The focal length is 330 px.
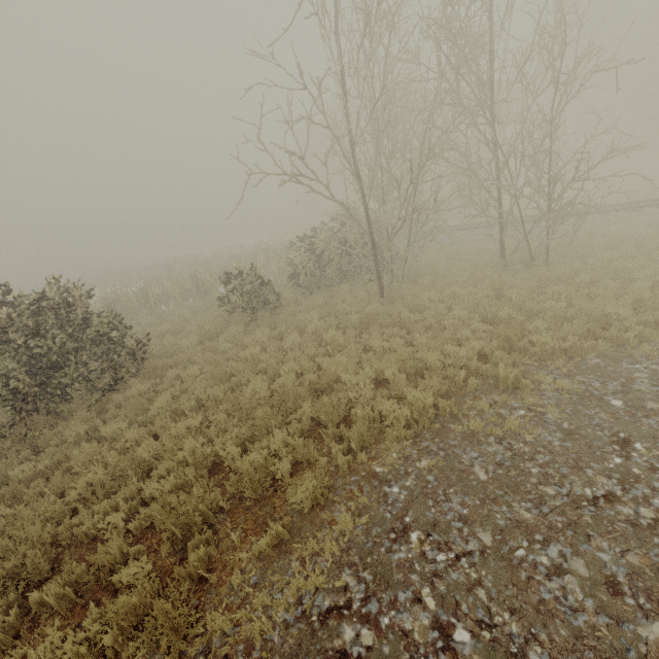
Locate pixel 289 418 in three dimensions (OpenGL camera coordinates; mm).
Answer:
(-836, -1877, -6945)

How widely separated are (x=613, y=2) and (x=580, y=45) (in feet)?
14.3

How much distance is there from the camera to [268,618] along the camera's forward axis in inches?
144

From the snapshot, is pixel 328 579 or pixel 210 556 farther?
pixel 210 556

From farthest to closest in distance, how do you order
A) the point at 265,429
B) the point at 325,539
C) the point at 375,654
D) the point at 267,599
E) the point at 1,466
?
the point at 1,466 > the point at 265,429 > the point at 325,539 > the point at 267,599 > the point at 375,654

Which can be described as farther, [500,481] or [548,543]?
[500,481]

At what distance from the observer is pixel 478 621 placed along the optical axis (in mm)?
3270

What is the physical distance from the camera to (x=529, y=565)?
11.9 feet

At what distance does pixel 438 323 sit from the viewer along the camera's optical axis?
9375mm

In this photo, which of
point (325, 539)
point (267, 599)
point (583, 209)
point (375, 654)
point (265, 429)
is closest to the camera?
point (375, 654)

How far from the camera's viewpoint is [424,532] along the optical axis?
4.19 m

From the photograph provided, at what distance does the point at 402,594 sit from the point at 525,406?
390cm

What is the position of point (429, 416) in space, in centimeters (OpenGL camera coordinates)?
(187, -162, -613)

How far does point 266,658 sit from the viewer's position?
3332mm

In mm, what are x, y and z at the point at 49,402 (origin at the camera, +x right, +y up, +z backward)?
(-7404, -1923, -8727)

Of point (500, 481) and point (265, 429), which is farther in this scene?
point (265, 429)

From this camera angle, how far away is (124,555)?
4.66 meters

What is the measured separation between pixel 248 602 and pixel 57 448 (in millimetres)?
6512

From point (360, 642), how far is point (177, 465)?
3.91 meters

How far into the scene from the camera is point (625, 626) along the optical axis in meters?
3.02

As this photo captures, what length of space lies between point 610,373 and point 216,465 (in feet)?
25.1

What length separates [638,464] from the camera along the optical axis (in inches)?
176

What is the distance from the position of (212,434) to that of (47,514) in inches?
110
